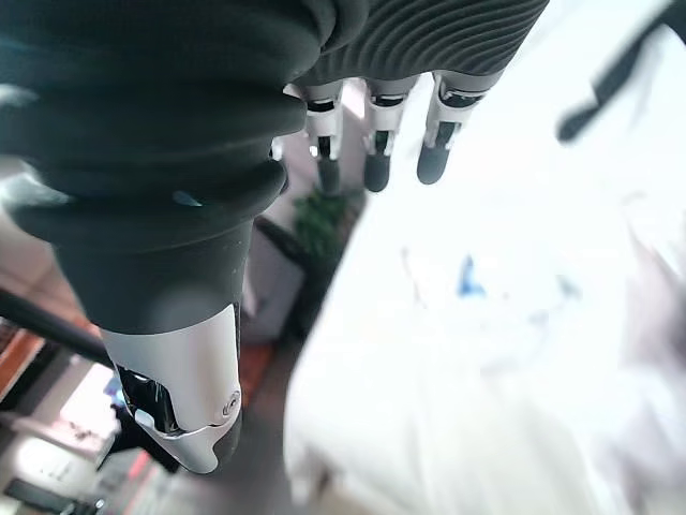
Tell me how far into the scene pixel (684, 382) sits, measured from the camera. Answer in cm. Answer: 21.8 cm
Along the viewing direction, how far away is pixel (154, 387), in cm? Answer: 7.3 cm
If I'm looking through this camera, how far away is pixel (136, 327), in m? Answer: 0.063 m
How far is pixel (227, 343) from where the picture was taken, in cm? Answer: 7.6 cm
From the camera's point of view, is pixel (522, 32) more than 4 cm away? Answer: Yes
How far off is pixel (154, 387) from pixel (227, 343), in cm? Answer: 1.8 cm
